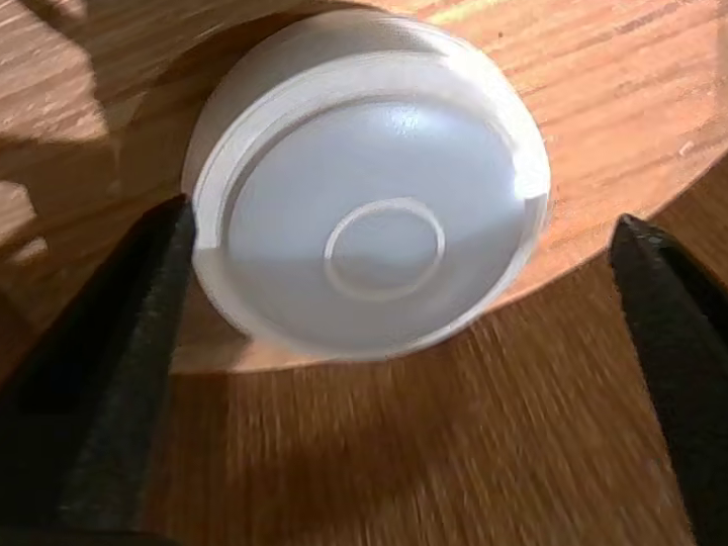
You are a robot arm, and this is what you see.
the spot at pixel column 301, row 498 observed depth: 0.199 m
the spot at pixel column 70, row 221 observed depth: 0.188 m
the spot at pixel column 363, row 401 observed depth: 0.223 m
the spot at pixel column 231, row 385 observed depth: 0.231 m
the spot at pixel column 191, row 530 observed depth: 0.192 m
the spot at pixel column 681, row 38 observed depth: 0.190 m
